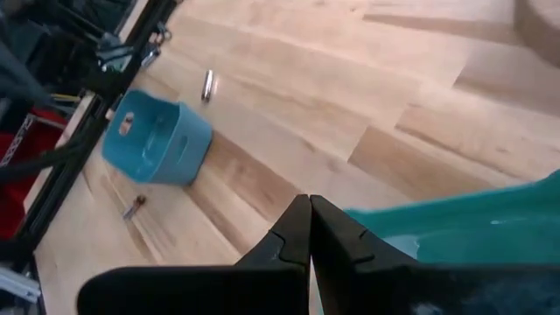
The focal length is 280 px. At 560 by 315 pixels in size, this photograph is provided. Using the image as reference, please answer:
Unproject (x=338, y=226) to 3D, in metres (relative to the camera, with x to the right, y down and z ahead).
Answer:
(0.014, 0.019, 0.077)

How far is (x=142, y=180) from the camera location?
0.326m

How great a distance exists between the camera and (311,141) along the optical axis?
0.277m

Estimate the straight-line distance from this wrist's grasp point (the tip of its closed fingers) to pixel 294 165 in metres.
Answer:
0.170

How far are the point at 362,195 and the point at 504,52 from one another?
14.9 cm

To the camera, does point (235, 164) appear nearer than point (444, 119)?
No

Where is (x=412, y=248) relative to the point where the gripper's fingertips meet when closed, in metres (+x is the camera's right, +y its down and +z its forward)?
(0.078, 0.046, 0.089)

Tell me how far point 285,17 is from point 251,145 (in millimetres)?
168

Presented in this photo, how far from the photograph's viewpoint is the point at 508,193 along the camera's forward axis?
172 mm

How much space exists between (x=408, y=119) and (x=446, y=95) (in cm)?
3.3

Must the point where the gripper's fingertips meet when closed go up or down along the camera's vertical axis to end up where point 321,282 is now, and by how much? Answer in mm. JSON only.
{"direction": "down", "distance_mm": 19}

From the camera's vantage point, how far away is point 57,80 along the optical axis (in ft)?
1.510

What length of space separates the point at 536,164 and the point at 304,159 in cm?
17.1

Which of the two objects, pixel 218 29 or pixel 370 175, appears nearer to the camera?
pixel 370 175

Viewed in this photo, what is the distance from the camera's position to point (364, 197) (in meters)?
0.232

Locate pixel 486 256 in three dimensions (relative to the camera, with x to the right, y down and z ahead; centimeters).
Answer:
(12.4, 6.2, 17.5)

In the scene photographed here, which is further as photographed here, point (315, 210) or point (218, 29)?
point (218, 29)

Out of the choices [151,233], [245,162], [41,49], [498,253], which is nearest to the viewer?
[498,253]

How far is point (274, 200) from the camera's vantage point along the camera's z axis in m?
0.280

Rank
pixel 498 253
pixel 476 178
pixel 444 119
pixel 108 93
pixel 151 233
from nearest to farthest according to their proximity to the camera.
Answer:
pixel 498 253 → pixel 476 178 → pixel 444 119 → pixel 151 233 → pixel 108 93

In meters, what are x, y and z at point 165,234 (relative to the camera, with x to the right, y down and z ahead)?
(-0.151, 0.096, 0.353)

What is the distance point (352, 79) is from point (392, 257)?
0.777 ft

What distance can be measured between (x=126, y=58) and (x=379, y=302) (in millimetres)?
613

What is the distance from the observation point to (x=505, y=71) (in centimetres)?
20.4

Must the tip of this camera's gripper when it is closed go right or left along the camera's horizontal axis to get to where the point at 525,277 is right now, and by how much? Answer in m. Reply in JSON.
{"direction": "right", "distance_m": 0.019}

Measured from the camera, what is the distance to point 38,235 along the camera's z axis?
54.6 centimetres

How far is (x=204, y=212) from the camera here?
12.93 inches
